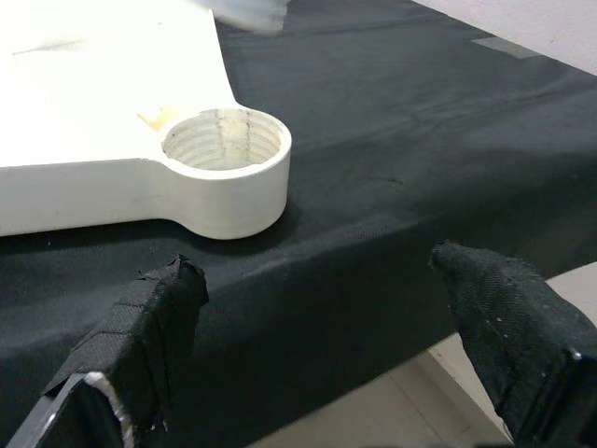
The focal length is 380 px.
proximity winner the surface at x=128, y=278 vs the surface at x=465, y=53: surface at x=128, y=278
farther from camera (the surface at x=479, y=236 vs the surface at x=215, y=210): surface at x=479, y=236
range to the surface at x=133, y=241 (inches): 6.7
